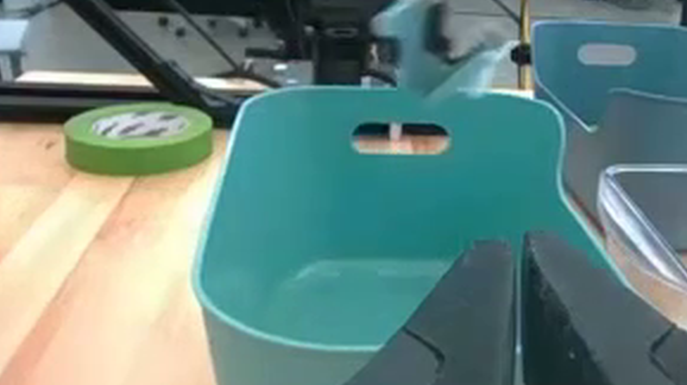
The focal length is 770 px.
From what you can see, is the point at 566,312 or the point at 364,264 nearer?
the point at 566,312

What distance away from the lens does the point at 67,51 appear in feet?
2.69

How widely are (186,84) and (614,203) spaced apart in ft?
1.62

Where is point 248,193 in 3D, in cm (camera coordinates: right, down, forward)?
(-5.0, 0.0, 43.3)

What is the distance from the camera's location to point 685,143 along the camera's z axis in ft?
1.61

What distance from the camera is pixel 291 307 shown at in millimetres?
460

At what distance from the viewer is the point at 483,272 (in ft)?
0.29

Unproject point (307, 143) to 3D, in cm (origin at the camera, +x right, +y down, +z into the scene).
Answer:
(-2.0, -3.0, 47.0)

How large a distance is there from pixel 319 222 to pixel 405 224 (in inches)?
2.13

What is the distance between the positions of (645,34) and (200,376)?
53.9 cm

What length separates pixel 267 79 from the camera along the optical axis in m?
0.87

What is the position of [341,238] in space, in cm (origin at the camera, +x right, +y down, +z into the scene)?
(0.1, 2.9, 50.1)

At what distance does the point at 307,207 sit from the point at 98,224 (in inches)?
6.67

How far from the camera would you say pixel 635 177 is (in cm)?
45.9

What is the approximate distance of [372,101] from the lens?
1.522ft

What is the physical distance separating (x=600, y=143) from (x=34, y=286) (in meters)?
0.38

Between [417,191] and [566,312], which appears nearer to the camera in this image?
[566,312]

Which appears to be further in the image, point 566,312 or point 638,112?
point 638,112

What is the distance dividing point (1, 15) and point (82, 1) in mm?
136

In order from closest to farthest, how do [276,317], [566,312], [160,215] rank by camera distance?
[566,312]
[276,317]
[160,215]

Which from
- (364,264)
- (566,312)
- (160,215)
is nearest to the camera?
(566,312)

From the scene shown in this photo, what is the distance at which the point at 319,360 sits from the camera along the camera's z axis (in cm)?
22.4

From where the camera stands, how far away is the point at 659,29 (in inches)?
27.85
